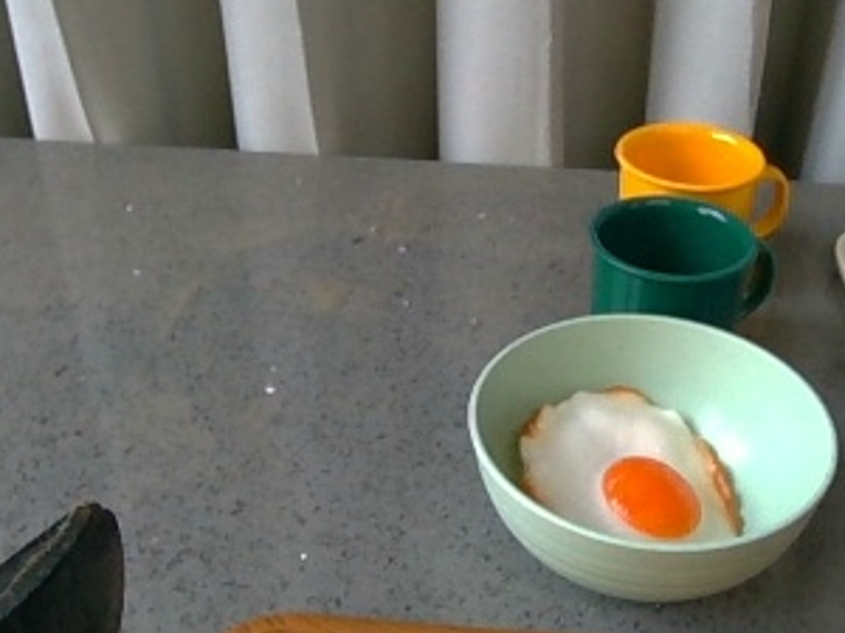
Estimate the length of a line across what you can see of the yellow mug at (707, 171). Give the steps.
Real size ≈ 9.7 cm
Edges: (615, 147), (789, 194)
Size in the image = √((789 - 615)² + (194 - 147)²) = 180 px
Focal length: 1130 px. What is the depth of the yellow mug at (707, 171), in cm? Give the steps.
Distance from the camera = focal length × real size / size in the image = 1130 × 9.7 / 180 = 60.9 cm
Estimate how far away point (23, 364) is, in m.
0.527
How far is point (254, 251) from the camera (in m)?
0.619
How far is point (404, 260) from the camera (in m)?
0.611
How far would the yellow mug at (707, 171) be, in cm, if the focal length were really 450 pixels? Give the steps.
Distance from the camera = focal length × real size / size in the image = 450 × 9.7 / 180 = 24.2 cm
